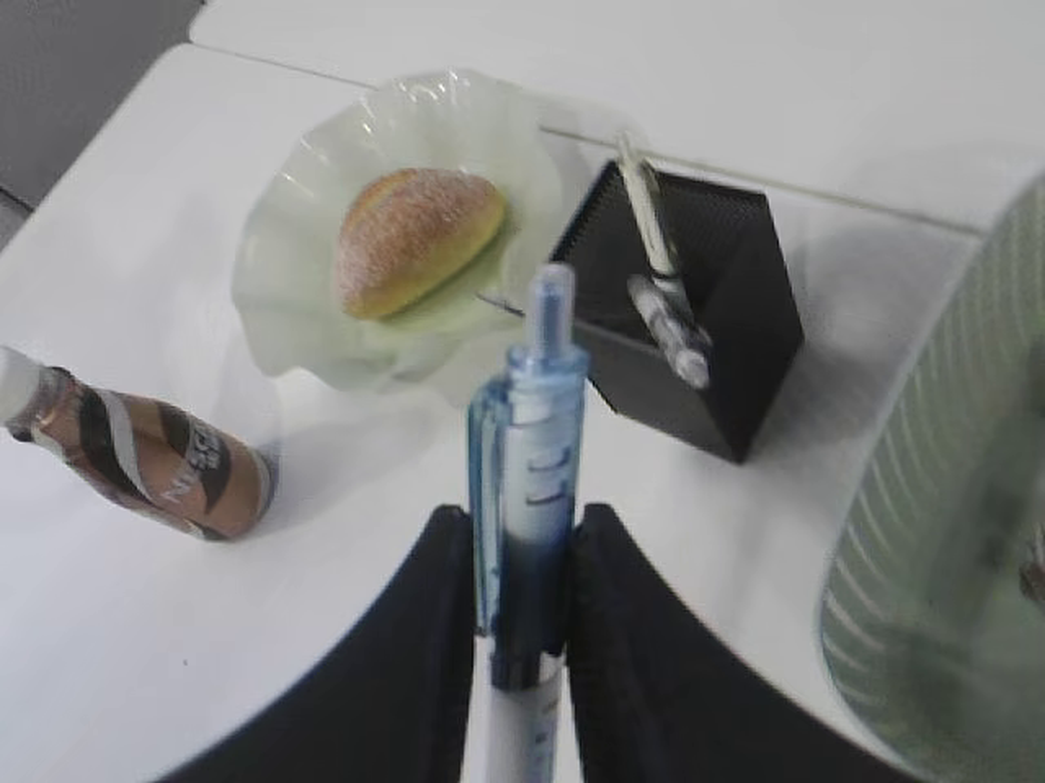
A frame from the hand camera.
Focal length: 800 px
how long is the thing, the bread
Reply in plain English.
=> Around 10.7 cm, longest side.
To grasp the bread, what opening width is needed? Reply in plain English.
=> That'd be about 7.0 cm.
What is the direct line distance between the bread @ (415, 227) and the blue pen @ (528, 411)? Reply in plain English.
=> About 35.9 cm.
what depth is the bread at
Reply in plain English.
=> Approximately 44.4 cm.
